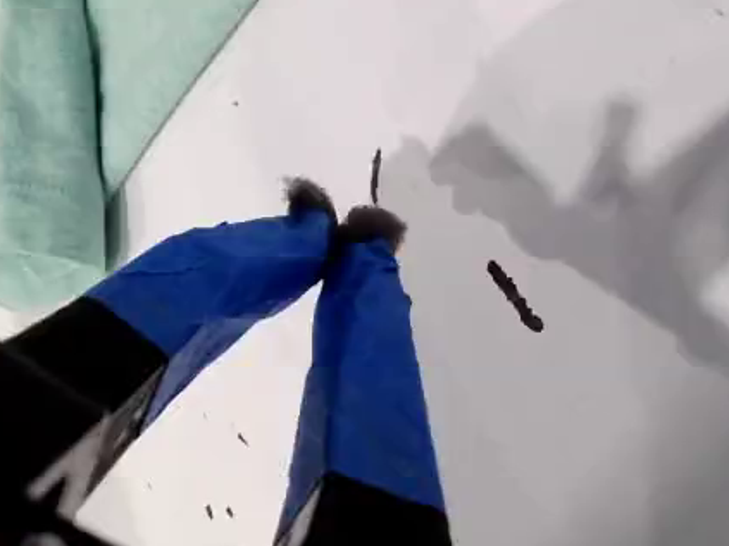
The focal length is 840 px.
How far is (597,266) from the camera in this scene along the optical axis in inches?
5.96

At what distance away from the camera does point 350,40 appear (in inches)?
7.11

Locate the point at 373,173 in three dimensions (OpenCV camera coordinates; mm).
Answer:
(2, -21, 183)

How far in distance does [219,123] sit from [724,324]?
132mm

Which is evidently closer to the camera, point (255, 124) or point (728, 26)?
point (728, 26)

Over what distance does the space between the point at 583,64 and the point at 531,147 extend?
0.055 feet

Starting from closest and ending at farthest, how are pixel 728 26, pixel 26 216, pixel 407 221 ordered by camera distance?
1. pixel 728 26
2. pixel 407 221
3. pixel 26 216

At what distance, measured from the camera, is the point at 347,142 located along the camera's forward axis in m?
0.186

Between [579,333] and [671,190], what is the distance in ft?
0.102

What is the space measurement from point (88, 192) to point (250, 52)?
8.6 centimetres

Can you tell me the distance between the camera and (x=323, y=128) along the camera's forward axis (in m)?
0.191

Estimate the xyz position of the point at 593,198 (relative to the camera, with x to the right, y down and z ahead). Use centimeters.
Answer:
(4.0, -1.3, 14.9)

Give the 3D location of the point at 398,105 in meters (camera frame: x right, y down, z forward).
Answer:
(0.007, -0.034, 0.175)

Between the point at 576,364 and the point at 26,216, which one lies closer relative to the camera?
the point at 576,364

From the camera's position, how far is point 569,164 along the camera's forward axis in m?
0.151

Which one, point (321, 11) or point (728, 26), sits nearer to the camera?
point (728, 26)

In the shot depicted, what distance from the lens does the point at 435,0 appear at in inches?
6.48

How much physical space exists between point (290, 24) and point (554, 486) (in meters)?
0.115

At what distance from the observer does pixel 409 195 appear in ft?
0.582

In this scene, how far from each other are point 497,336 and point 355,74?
63mm

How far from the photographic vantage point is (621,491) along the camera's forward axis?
0.518 ft

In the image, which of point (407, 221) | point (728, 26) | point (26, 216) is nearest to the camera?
point (728, 26)

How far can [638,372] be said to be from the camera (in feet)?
0.495
